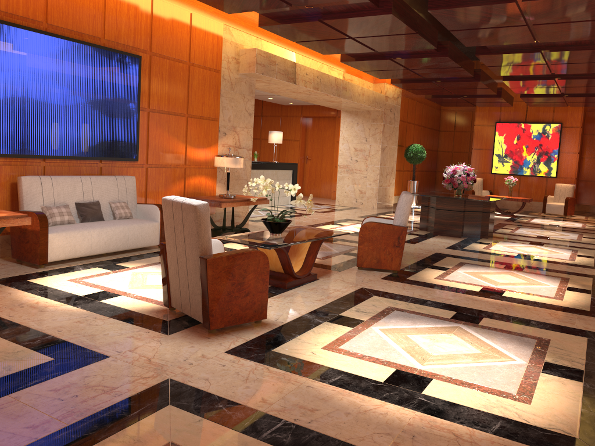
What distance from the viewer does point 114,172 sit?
6965mm

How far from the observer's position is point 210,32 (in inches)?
328

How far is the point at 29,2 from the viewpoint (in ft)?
18.9

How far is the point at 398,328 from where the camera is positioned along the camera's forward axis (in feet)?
13.5

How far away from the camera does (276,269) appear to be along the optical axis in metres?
5.33

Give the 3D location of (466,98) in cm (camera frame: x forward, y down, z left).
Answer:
(1483, -300, -486)

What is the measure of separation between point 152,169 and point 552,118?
13.7 m

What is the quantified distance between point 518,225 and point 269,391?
1082 centimetres

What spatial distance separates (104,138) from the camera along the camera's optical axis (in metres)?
6.72

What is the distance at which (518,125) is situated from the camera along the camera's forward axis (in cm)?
1681

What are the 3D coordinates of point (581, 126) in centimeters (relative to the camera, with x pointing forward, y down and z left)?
(1612, -237, -889)

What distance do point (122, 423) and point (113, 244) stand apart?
12.9 feet

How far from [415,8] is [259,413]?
28.2 feet

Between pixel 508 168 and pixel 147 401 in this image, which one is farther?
pixel 508 168

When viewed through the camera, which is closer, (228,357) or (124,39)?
(228,357)

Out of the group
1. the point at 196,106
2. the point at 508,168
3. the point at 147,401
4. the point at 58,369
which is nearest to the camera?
the point at 147,401

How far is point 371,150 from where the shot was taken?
1450 centimetres

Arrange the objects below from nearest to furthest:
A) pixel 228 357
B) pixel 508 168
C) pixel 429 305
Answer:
1. pixel 228 357
2. pixel 429 305
3. pixel 508 168

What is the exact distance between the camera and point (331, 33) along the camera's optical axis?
8115 mm

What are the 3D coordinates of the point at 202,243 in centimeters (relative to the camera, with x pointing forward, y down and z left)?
(368, 29, 68)

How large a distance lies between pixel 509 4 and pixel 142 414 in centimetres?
596

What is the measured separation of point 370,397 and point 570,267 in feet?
18.1
